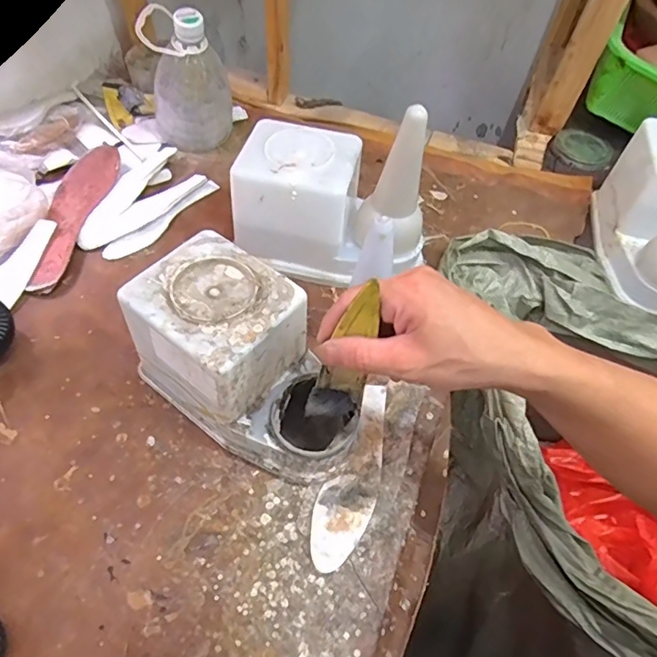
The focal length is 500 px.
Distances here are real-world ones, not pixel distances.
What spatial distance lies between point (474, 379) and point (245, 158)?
311mm

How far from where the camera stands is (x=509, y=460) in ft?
1.627

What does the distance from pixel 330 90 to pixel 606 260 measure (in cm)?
80.6

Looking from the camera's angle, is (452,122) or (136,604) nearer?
(136,604)

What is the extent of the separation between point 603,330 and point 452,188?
253 mm

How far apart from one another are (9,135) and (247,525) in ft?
1.744

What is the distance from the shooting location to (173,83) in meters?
0.597

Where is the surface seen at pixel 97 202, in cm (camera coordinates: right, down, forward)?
(-26.1, -14.1, 56.3)

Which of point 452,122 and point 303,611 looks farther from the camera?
point 452,122

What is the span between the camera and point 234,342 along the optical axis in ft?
1.146

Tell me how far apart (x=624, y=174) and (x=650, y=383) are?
0.365m

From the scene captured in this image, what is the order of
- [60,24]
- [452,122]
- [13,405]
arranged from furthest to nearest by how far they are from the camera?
1. [452,122]
2. [60,24]
3. [13,405]

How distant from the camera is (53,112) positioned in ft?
2.124

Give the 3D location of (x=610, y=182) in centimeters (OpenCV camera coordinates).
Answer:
(33.8, -17.4, 62.1)

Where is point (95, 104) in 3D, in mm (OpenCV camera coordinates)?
(-324, -311, 698)

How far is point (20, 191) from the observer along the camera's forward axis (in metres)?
0.510

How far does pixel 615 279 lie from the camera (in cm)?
56.5

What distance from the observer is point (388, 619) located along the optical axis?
16.52 inches

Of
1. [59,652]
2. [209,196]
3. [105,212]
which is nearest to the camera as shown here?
[59,652]

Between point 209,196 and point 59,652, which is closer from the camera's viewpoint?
point 59,652

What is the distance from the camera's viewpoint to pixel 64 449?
40.8 cm

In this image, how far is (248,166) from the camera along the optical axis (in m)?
0.474

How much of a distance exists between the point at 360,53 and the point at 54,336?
36.31 inches
